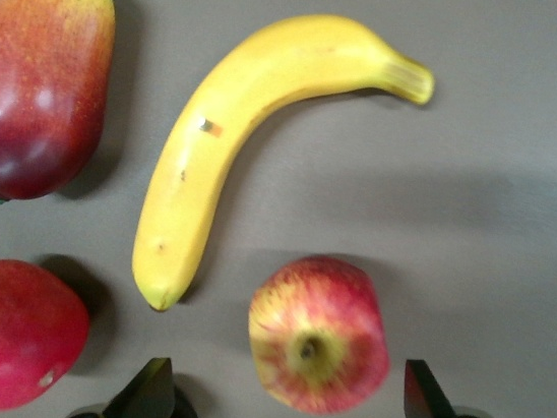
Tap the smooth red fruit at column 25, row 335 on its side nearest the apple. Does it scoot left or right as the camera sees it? left
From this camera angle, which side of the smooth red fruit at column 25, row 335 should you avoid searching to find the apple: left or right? left
